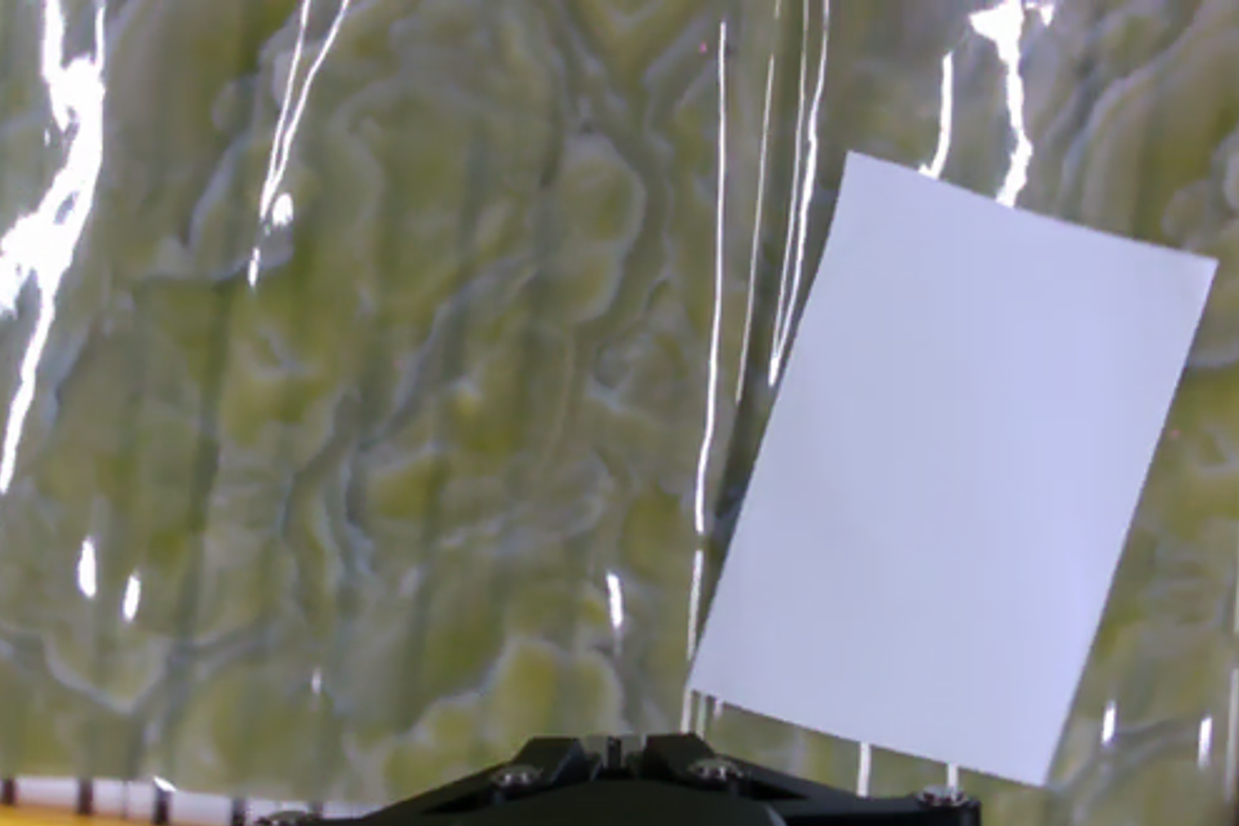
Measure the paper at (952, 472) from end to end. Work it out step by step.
Actual size ≈ 30.0 cm
Opposite edges: (870, 742), (1031, 215)
Size in pixels = √((1031 - 870)² + (742 - 215)²) = 551 px
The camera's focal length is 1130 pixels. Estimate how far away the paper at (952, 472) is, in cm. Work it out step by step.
Distance = focal length · actual size / size in pixels = 1130 · 30.0 / 551 = 61.5 cm
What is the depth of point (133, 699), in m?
0.598
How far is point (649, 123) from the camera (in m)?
0.593
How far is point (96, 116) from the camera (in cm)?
57.6
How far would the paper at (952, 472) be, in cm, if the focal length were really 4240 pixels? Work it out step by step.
Distance = focal length · actual size / size in pixels = 4240 · 30.0 / 551 = 230.9 cm
